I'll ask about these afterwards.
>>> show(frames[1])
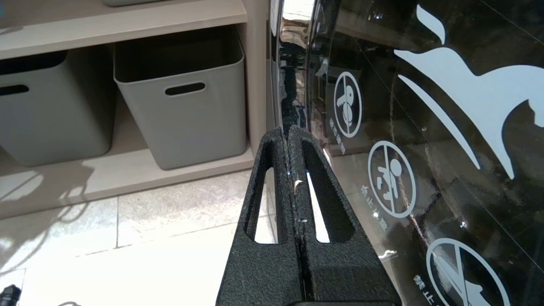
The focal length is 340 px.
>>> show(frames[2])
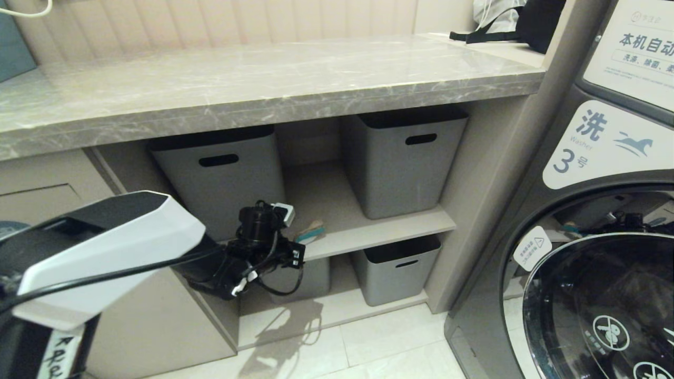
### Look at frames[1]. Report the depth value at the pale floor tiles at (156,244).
79.3cm

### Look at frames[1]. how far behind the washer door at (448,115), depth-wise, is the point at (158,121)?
55.1cm

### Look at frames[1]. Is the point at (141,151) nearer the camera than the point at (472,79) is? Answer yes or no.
no

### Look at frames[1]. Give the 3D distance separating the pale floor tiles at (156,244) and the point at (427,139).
72.5cm

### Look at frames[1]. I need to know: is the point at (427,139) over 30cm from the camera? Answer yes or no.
no

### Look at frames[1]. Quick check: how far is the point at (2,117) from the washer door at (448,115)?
87.0cm

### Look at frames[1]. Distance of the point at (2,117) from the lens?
72.6cm

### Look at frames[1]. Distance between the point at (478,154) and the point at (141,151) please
86.3cm

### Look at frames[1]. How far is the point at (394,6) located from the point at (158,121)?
61.4cm

